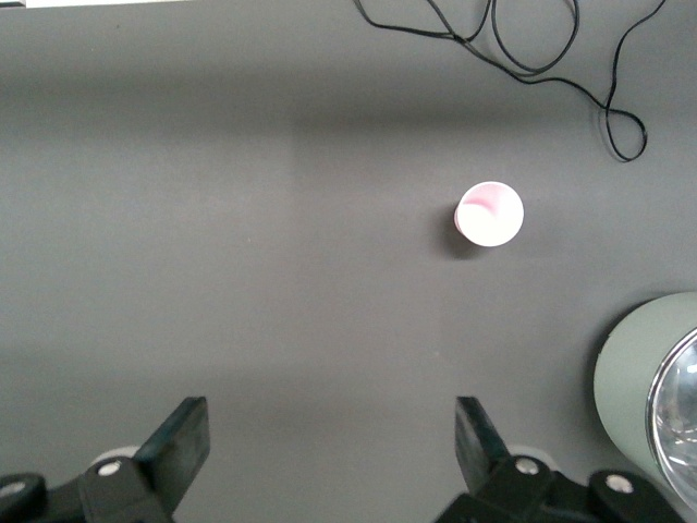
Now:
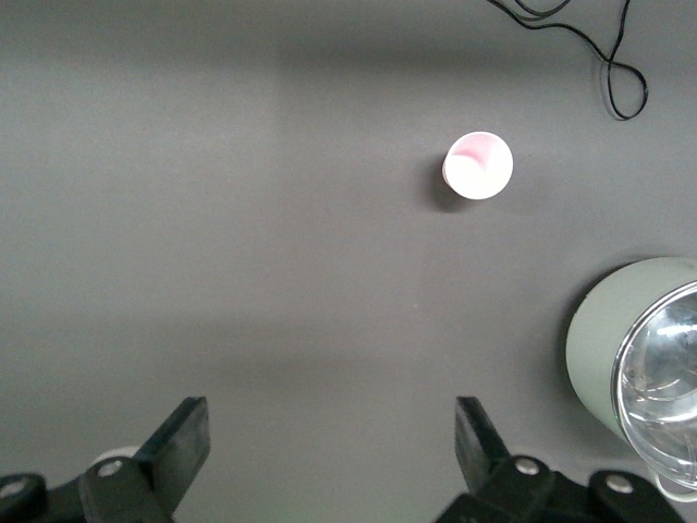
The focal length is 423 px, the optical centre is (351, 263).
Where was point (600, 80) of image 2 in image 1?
[599, 126]
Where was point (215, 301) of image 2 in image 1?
[238, 358]
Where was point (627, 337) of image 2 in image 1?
[657, 375]
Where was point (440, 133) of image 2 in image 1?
[450, 184]
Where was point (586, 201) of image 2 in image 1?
[598, 240]
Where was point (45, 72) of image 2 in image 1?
[77, 150]
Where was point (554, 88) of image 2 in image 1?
[556, 136]
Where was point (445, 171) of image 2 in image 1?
[458, 220]
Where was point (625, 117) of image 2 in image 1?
[628, 158]
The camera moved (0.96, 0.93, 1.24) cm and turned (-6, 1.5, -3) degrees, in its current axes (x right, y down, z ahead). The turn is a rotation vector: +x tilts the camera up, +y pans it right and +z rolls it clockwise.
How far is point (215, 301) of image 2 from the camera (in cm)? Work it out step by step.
Same point in image 1: (238, 358)
Lens distortion: small
With the camera's turn undone = (238, 358) rotated by (6, -1.5, 3) degrees = (224, 307)
Parallax in x = 224 − 215 = 9 px, too small to triangulate
Depth by eye ≈ 59.5 cm
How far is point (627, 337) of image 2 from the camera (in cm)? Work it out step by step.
Same point in image 1: (657, 375)
Lens distortion: small
With the camera's turn undone = (657, 375) rotated by (6, -1.5, 3) degrees = (629, 342)
Parallax in y = 342 − 337 = 5 px, too small to triangulate
Depth by eye ≈ 46.1 cm
